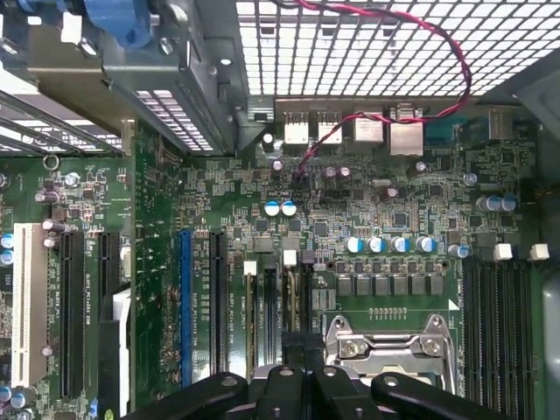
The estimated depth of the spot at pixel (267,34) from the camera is 110 mm.
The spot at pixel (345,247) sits 197 mm from the camera.
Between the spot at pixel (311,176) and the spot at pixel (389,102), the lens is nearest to the spot at pixel (389,102).
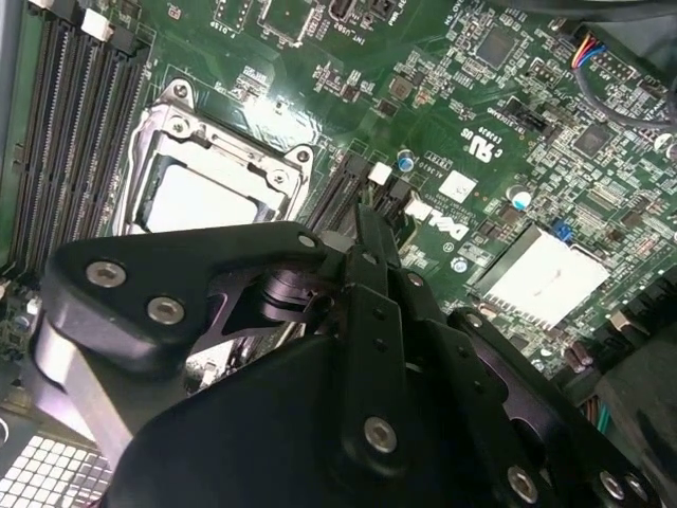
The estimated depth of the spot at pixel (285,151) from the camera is 182 mm.
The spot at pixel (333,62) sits 163 mm from the camera.
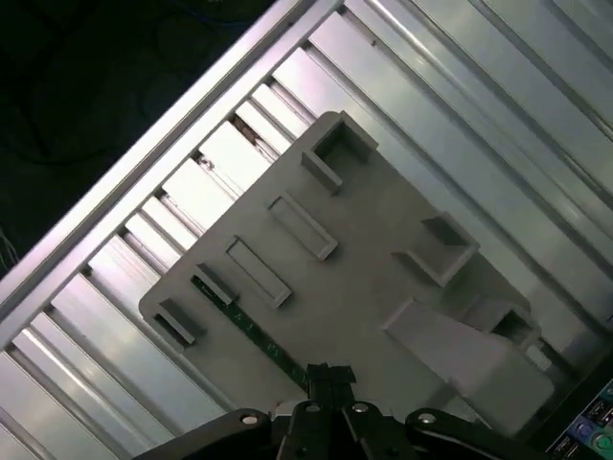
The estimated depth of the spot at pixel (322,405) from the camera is 115 mm.
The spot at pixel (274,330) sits 278 mm from the camera.
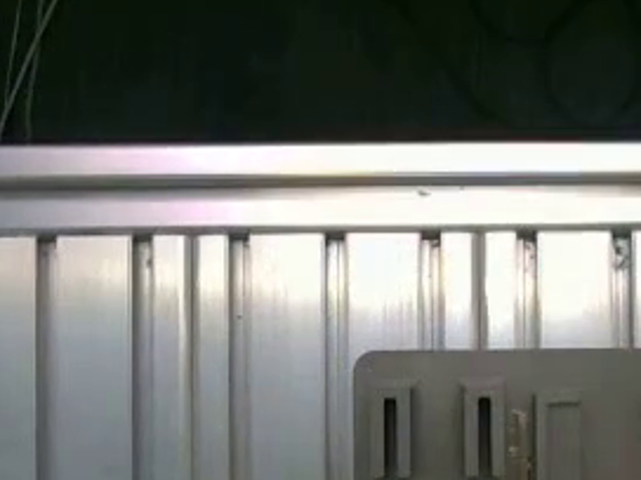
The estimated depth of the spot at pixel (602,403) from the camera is 362 mm.
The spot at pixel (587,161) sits 386 mm from the camera.
